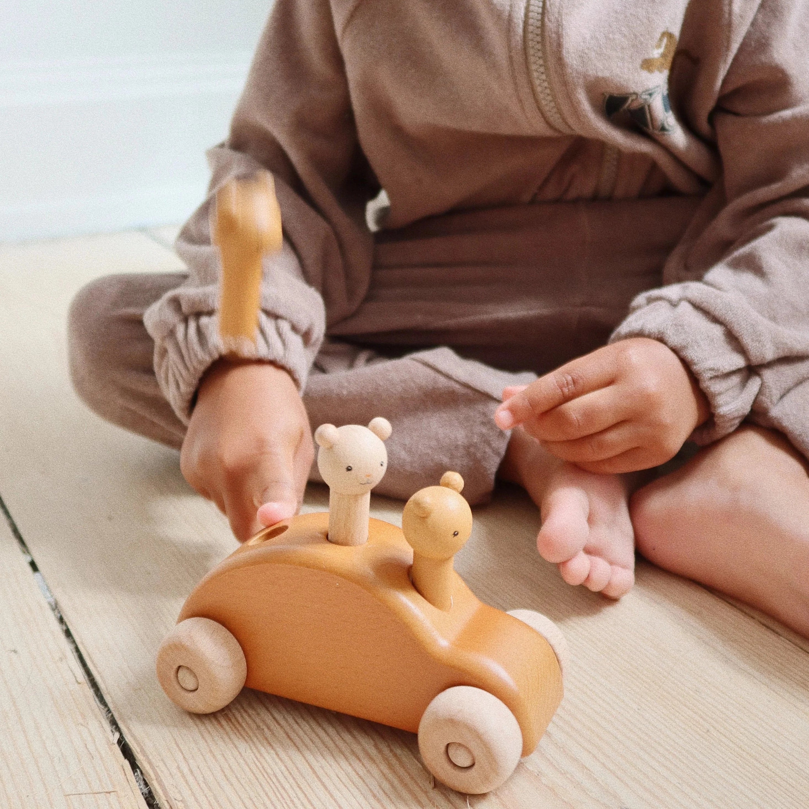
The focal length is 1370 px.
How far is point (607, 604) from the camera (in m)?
0.73
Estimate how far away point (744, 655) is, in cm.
69.5
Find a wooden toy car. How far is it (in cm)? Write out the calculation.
Position in the image: (374, 626)
Opposite edges: (218, 565), (558, 697)
Apparent size = sqrt((558 - 218)**2 + (697 - 565)**2) = 365 px
True size ~ 16.2 cm
Distance from the camera = focal length * true size / apparent size = 1370 * 16.2 / 365 = 60.8 cm
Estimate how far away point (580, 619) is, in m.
0.72
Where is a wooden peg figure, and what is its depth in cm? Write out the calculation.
Position in the image: (243, 254)
Opposite edges: (237, 354), (251, 178)
Apparent size = sqrt((251 - 237)**2 + (354 - 178)**2) = 177 px
True size ~ 7.5 cm
Distance from the camera = focal length * true size / apparent size = 1370 * 7.5 / 177 = 58.1 cm
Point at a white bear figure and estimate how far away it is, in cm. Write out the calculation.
Position in the image: (352, 475)
Opposite edges: (345, 544), (355, 425)
Apparent size = sqrt((355 - 345)**2 + (544 - 425)**2) = 119 px
True size ~ 5.1 cm
Distance from the camera = focal length * true size / apparent size = 1370 * 5.1 / 119 = 58.7 cm
